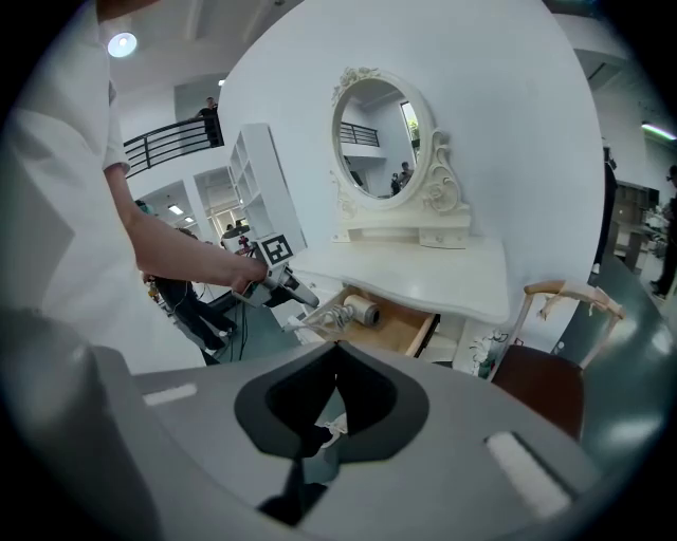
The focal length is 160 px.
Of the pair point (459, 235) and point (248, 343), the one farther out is point (248, 343).
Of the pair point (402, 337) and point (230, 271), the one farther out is point (402, 337).
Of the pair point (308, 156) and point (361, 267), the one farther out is point (308, 156).
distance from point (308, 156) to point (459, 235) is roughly 1117 mm
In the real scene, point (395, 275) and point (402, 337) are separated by 190 mm, point to point.
